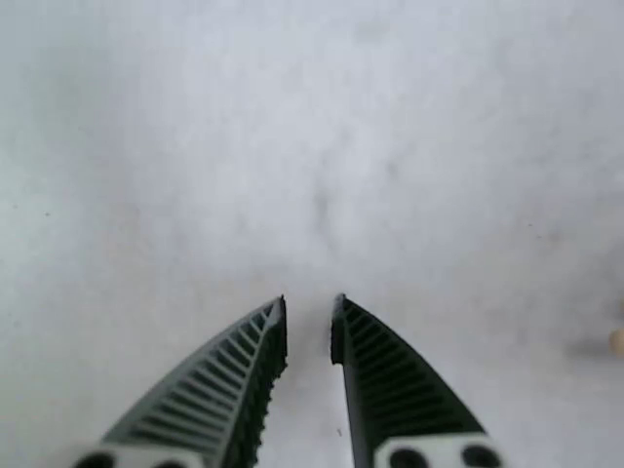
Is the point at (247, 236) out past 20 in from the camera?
No

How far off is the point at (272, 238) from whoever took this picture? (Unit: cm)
16.2 cm

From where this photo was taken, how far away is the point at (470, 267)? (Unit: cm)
14.8 cm

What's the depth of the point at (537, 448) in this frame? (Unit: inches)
5.6 in

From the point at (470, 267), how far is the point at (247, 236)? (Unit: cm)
7.9 cm

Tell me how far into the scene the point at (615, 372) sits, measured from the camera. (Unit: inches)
5.5 in

